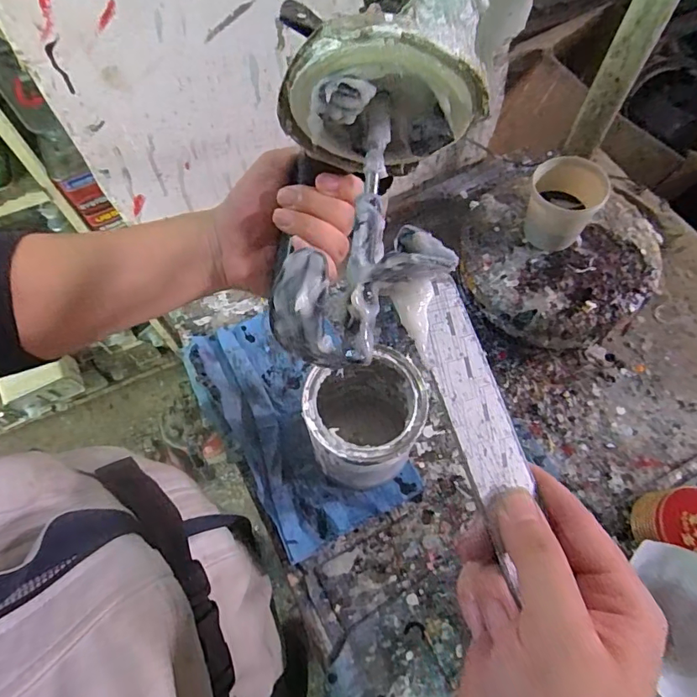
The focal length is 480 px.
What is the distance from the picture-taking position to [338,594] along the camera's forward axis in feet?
1.567

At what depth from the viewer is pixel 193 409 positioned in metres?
1.349

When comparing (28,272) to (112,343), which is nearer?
(28,272)

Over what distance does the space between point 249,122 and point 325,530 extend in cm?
44.8

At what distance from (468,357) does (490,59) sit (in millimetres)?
487

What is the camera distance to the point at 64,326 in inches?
13.99

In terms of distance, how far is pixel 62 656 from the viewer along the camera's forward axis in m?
0.228

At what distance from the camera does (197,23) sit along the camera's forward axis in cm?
42.5

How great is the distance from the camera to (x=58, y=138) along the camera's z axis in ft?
2.798

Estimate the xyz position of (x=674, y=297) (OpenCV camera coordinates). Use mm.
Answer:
(408, -64, 600)

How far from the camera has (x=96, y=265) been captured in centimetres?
35.6

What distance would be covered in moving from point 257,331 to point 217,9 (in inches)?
13.25

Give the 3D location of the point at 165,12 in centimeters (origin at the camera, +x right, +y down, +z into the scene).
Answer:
(-15.5, -28.5, 40.7)

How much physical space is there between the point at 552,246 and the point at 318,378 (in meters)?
0.325

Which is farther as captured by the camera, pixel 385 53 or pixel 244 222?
pixel 244 222

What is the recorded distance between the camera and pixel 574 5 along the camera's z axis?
4.222ft

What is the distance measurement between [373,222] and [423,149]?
66 millimetres

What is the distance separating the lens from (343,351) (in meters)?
0.251

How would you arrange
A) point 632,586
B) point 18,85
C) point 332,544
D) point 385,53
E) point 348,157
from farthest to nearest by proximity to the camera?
point 18,85 > point 332,544 > point 348,157 > point 385,53 > point 632,586

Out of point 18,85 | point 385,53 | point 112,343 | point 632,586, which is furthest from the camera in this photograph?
point 112,343

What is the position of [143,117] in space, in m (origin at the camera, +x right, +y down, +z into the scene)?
(-0.203, -0.228, 0.474)

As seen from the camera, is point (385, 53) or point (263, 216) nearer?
point (385, 53)

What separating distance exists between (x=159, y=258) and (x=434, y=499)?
36.4 cm
